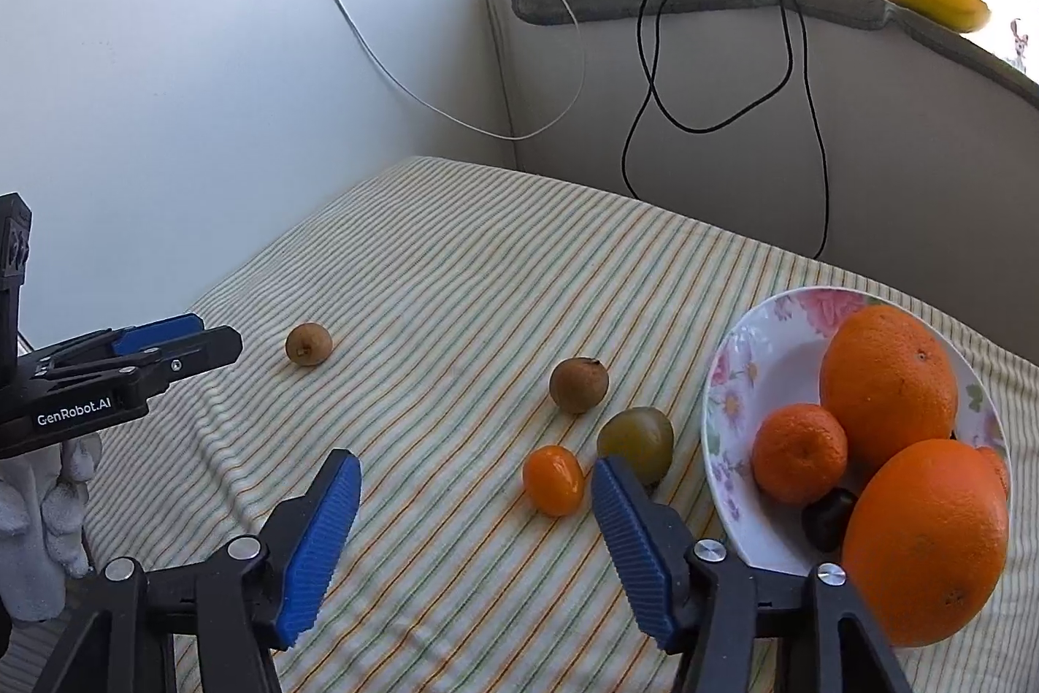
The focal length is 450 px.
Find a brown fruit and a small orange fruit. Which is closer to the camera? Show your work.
Brown fruit: pixel (580, 380), depth ≈ 19.1 cm
Small orange fruit: pixel (551, 476), depth ≈ 16.4 cm
Comparison: 16.4 < 19.1
Closer to the camera: small orange fruit
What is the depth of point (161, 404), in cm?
26.1
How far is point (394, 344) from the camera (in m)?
0.262
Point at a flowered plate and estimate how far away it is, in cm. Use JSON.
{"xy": [767, 364], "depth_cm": 17.1}
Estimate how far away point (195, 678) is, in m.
0.132
